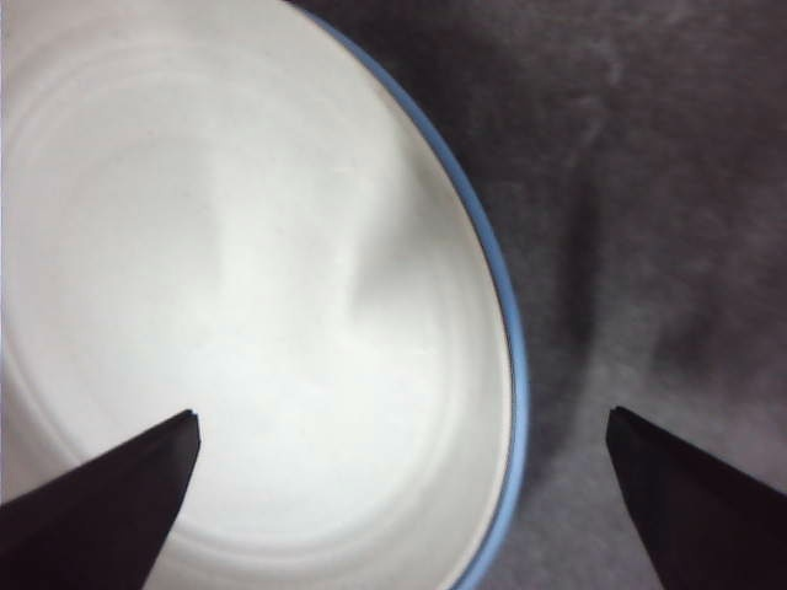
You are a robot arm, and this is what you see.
Does the TCP fall short of the white plate at (245, 245) after 5.4 inches along its heading? No.
Does the TCP fall short of the blue plate at (497, 296) after 0.6 inches along its heading? Yes.
How should I move — left/right, up/down — so the gripper aims at the blue plate at (497, 296)? Right 0.9 inches and up 0.8 inches.
How far do I shift left or right to line up with the white plate at (245, 245)? Left 2.0 inches.
Estimate the vertical offset, in the gripper's own frame, from the end-effector axis to the white plate at (245, 245). Up 0.9 inches.
